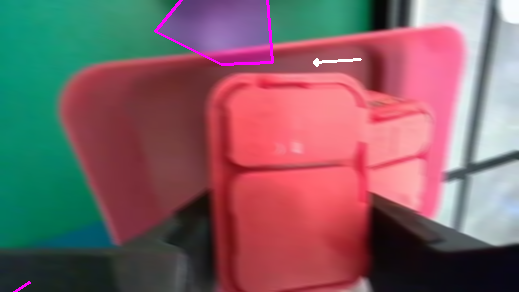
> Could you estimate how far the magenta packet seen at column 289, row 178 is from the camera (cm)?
7.2 cm.
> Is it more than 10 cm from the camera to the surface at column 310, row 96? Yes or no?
No.
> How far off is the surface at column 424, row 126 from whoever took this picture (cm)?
11.8 cm.
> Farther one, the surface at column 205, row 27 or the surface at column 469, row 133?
The surface at column 469, row 133.
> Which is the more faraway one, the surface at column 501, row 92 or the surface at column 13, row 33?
The surface at column 501, row 92.
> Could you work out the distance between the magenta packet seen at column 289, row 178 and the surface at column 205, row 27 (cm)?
12.4 cm.
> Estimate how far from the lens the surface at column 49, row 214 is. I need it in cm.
16.6 cm.
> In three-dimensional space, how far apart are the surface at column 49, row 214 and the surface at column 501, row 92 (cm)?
195.6 cm.
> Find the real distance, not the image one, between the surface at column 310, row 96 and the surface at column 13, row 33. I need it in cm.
15.7 cm.
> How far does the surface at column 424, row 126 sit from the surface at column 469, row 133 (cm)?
173.2 cm.
